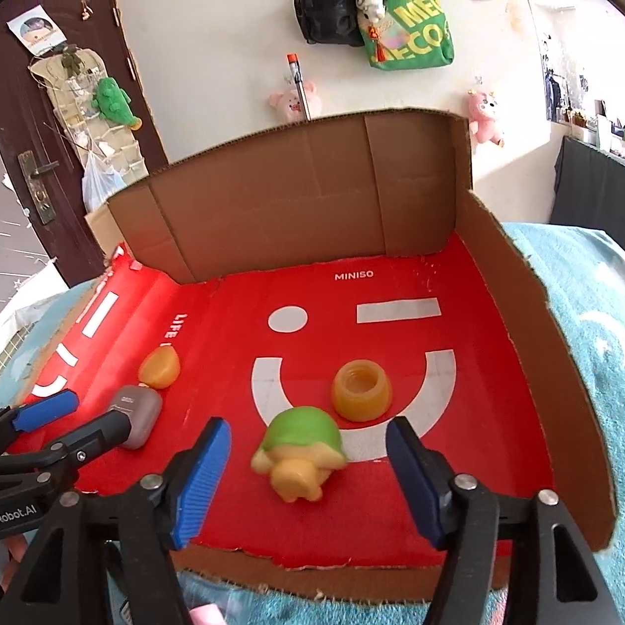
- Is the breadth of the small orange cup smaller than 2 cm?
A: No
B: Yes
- A
